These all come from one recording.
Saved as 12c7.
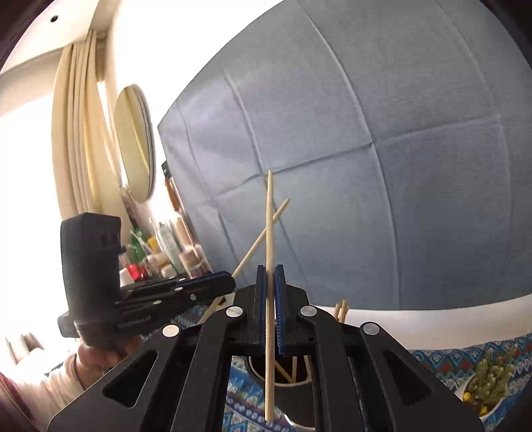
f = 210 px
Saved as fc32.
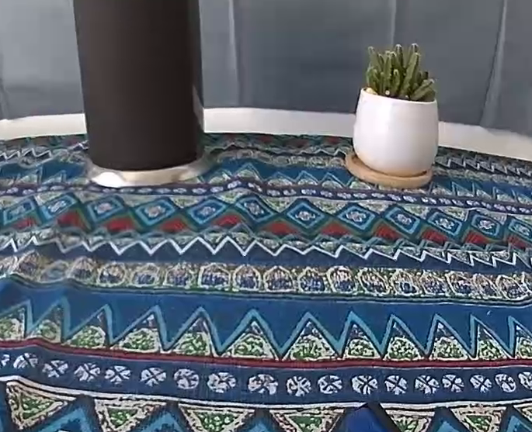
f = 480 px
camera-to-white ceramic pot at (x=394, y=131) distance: 39.6 cm.
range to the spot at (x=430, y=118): 39.3 cm.
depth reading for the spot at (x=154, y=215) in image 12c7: 85.6 cm.
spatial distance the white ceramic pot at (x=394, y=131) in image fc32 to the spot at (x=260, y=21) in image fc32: 27.0 cm.
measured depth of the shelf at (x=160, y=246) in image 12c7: 83.4 cm.
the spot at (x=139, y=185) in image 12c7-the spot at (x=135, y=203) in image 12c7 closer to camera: The spot at (x=139, y=185) in image 12c7.
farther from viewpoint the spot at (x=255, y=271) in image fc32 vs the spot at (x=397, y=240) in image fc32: The spot at (x=397, y=240) in image fc32.
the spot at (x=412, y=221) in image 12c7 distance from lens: 24.1 cm.
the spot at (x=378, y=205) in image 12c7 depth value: 26.9 cm.
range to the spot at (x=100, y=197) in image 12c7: 88.0 cm.
